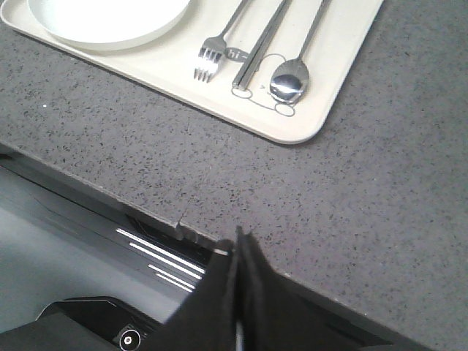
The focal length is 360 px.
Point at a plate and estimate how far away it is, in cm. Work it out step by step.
Location: (93, 25)
Edge pixels: (42, 25), (174, 25)
Span in pixels = 174 - 42 = 132 px
Physical span ~ 14.1 cm
Distance = focal length * physical span / span in pixels = 360 * 14.1 / 132 = 38.5 cm
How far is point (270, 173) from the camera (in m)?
0.319
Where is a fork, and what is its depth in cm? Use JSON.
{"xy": [213, 47], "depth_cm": 36.9}
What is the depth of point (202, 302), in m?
0.077
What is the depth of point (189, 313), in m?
0.073
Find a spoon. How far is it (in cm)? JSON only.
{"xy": [289, 78], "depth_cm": 35.6}
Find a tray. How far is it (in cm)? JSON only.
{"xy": [161, 63], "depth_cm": 37.6}
